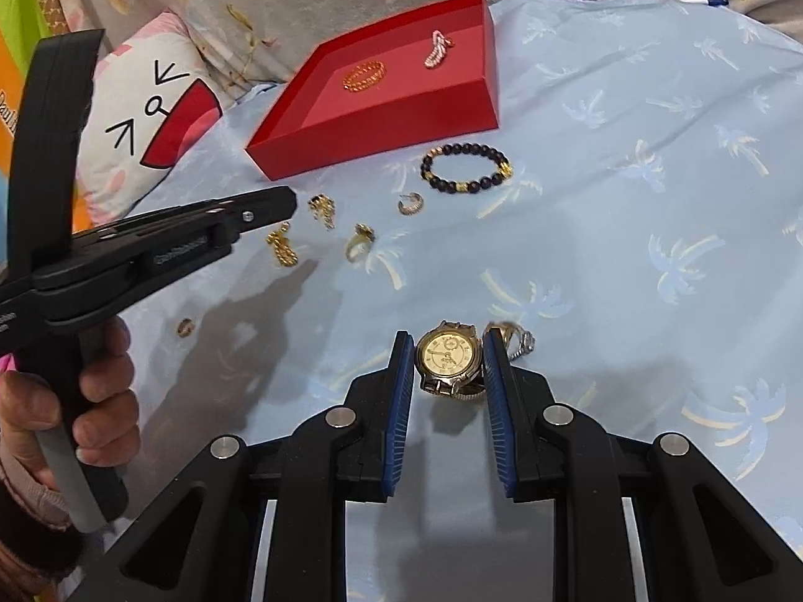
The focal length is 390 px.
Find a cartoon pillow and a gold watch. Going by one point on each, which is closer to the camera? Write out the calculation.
Cartoon pillow: at (155, 99), depth ≈ 49.6 cm
Gold watch: at (448, 354), depth ≈ 12.5 cm
Comparison: 12.5 < 49.6
Closer to the camera: gold watch
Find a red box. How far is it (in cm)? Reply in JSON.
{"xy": [321, 124], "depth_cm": 30.5}
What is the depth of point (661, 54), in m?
0.296
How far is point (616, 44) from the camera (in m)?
0.324
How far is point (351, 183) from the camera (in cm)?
30.9
